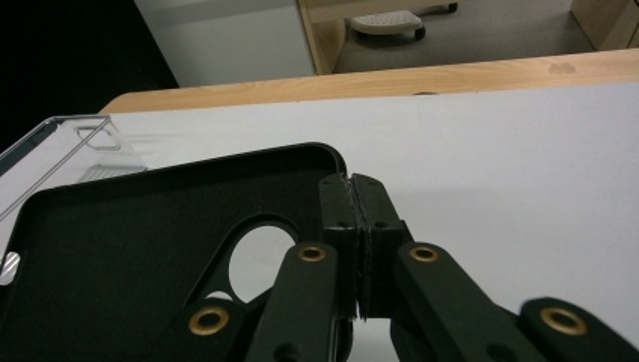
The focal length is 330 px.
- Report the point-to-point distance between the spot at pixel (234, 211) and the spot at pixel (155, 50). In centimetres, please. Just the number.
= 157.2
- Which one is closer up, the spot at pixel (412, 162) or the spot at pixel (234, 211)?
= spot at pixel (234, 211)
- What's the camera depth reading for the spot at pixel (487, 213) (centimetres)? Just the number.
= 24.3
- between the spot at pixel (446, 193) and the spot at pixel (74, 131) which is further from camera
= spot at pixel (74, 131)
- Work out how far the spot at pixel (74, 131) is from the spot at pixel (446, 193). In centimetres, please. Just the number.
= 40.4
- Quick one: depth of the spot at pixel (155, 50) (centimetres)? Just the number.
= 141.3
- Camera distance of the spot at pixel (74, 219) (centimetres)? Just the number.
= 15.6
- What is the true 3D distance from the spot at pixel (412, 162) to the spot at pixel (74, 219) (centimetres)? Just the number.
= 24.8
